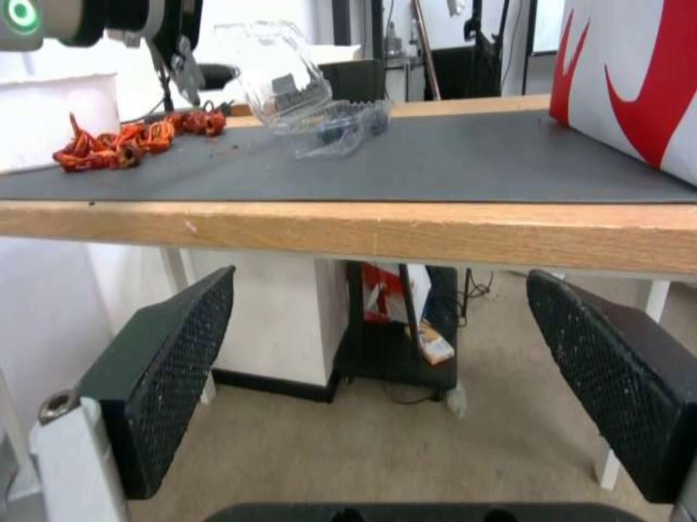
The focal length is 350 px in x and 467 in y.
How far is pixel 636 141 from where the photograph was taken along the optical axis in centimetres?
27.6

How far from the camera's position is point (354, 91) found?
72.2 cm

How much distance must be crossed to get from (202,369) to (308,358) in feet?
3.71

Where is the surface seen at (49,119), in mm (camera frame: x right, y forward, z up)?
(-415, 478, 149)

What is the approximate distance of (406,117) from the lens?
60.1 centimetres

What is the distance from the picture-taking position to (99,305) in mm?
1384

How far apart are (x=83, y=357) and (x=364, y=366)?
107.8 cm

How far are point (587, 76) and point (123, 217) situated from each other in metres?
0.45

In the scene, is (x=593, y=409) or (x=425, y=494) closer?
(x=593, y=409)

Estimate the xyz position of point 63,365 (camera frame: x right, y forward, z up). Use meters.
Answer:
(-1.043, 1.262, -0.275)

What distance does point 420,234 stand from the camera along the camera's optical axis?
23.3 cm

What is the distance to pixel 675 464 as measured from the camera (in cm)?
7.0

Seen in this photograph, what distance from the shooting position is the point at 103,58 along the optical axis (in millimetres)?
1005

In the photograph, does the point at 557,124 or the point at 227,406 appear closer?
the point at 557,124

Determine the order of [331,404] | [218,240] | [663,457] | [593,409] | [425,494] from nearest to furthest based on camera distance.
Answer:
[663,457] < [593,409] < [218,240] < [425,494] < [331,404]

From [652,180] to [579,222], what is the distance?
8.9cm

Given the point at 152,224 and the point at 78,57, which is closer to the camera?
the point at 152,224

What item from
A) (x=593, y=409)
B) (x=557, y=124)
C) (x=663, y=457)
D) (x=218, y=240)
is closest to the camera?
(x=663, y=457)

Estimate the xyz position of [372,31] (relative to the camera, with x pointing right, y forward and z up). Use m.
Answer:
(0.087, 1.394, 0.696)

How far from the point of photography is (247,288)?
1.19 metres

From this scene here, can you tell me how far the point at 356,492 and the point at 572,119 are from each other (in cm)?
86.4

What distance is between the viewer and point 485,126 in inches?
18.76

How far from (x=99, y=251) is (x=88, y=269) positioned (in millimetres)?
62
